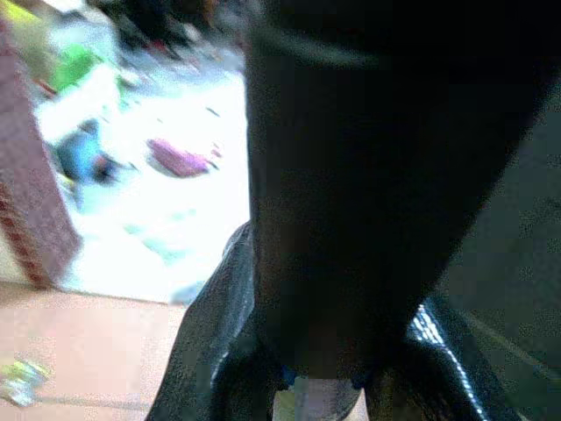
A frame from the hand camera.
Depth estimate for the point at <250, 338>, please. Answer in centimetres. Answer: 5.8
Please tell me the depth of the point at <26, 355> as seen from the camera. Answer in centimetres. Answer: 84.8
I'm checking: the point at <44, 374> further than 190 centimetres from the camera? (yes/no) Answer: no
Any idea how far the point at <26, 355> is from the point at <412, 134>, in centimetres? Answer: 107.9
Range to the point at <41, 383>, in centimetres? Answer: 80.9
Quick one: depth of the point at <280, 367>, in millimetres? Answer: 66
